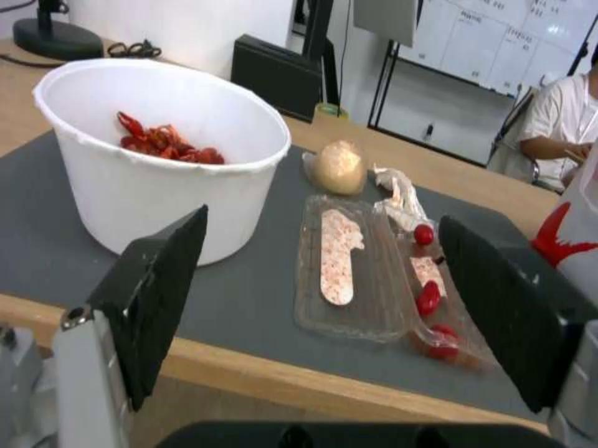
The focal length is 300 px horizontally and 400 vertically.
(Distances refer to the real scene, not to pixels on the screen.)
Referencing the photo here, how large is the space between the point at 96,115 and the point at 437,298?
0.394m

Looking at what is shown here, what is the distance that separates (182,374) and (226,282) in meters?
0.075

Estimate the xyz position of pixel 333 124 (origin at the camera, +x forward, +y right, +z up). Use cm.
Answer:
(77.1, 9.0, 19.2)

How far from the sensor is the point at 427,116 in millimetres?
3113

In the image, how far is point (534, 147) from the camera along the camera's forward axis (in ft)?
5.851

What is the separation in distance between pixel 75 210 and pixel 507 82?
3.451 metres

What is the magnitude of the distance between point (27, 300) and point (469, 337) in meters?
0.403

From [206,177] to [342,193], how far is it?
0.923 ft

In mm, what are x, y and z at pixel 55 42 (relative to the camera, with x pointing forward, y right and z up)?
(579, -474, 267)

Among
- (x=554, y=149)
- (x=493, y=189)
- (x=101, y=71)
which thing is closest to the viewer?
(x=101, y=71)

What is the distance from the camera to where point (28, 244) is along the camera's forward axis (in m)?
0.264

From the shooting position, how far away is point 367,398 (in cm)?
25.1

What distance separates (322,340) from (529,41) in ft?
11.157

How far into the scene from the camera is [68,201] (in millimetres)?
314

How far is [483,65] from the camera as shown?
8.921 feet

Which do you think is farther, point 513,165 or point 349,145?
point 513,165

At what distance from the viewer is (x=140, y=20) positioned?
76.2 cm

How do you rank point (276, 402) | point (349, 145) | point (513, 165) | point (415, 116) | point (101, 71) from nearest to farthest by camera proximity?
point (276, 402)
point (101, 71)
point (349, 145)
point (513, 165)
point (415, 116)

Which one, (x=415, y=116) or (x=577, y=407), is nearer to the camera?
(x=577, y=407)

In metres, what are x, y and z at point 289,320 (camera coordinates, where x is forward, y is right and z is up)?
(0.287, -0.008, -0.068)

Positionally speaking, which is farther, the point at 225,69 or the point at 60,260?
the point at 225,69

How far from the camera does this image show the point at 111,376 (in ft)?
0.225

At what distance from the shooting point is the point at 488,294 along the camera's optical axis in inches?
3.58
